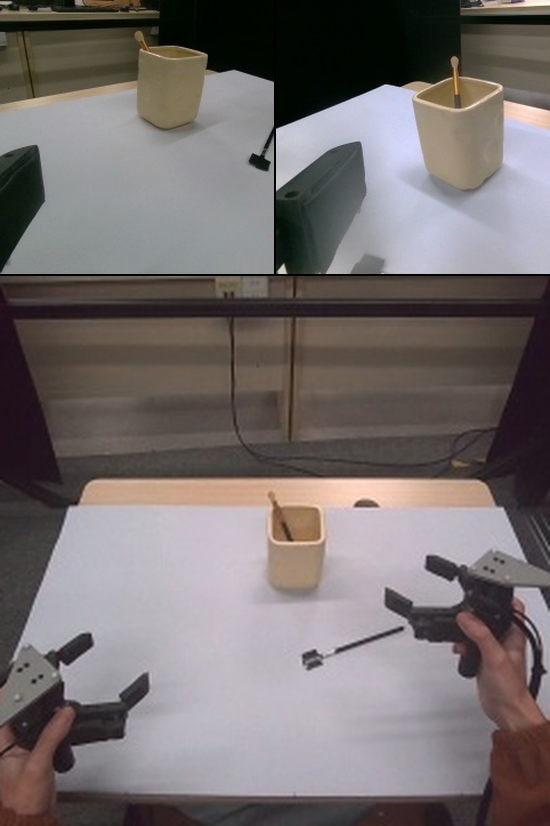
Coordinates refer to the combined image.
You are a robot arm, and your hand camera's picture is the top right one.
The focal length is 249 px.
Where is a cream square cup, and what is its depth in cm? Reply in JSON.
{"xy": [461, 133], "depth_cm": 24.7}
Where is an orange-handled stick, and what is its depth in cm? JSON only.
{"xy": [455, 81], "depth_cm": 30.9}
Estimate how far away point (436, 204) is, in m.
0.285
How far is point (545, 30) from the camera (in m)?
1.354
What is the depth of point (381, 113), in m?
0.511
